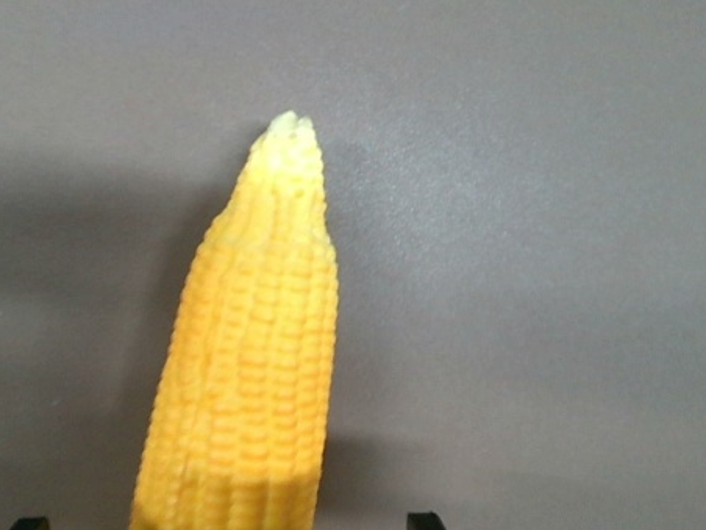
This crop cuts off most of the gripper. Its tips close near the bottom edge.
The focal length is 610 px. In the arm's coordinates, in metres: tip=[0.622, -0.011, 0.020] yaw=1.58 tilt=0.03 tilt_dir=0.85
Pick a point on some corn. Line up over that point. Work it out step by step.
Corn: pixel (224, 507)
Going straight down, the gripper lands at: (231, 522)
Gap right in the picture ≈ 0.000 m
Gap up in the picture ≈ 0.017 m
Picture right, in the arm's axes = (cos(yaw), sin(yaw)) = (cos(1.58), sin(1.58)) = (-0.009, 1.000)
Picture up, in the arm's axes = (-sin(yaw), cos(yaw)) = (-1.000, -0.009)
Move = gap right × picture right + gap up × picture up = 0.000 × (-0.009, 1.000) + 0.017 × (-1.000, -0.009) = (-0.017, 0.000) m
New position = tip + move = (0.622, -0.011) + (-0.017, 0.000) = (0.605, -0.011) m
Length of the move = √((-0.017)² + 0.000²) = 0.017 m
Lined up to begin with (within 0.02 m)? 0.017 < 0.02, so yes
